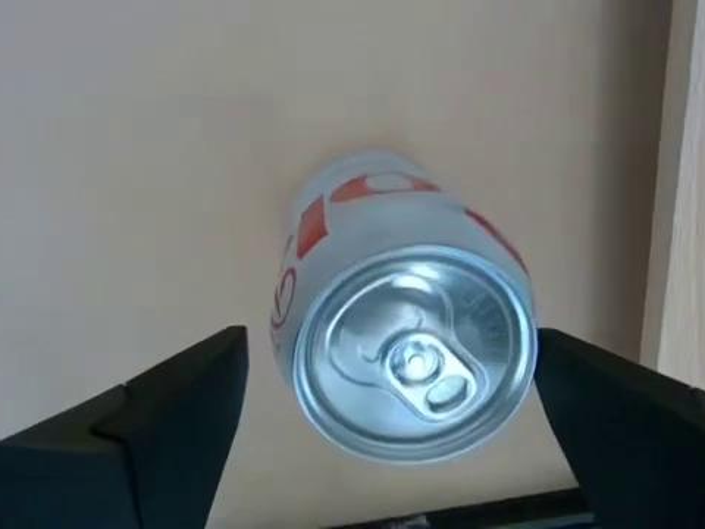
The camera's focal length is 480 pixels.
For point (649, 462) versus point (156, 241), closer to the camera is point (649, 462).
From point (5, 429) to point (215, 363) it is 8.5 in.
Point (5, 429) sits 9.0 in from the camera.
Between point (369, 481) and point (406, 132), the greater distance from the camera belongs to point (369, 481).
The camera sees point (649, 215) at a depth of 8.4 in.
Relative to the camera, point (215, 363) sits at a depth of 3.3 in.
